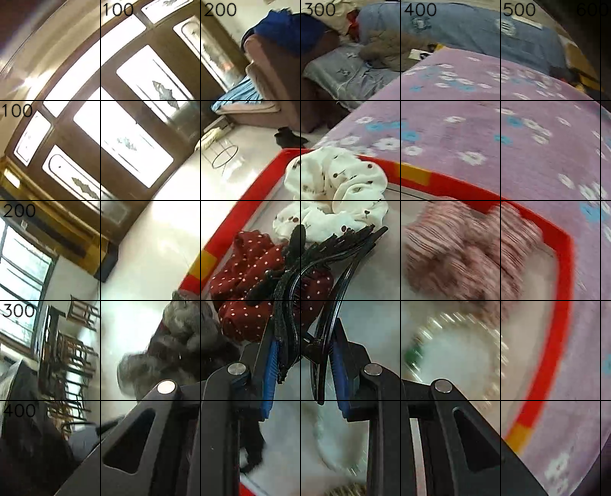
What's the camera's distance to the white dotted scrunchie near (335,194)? ~154 millimeters
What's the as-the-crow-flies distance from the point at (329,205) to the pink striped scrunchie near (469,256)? ~99 millimeters
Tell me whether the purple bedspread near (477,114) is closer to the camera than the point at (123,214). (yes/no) yes
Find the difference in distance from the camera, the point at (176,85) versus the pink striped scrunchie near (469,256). ~1983 millimeters
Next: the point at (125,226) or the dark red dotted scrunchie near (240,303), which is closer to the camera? the dark red dotted scrunchie near (240,303)
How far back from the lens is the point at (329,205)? ~161 millimeters
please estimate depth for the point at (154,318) ~1559 millimeters
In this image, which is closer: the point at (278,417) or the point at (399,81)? the point at (278,417)
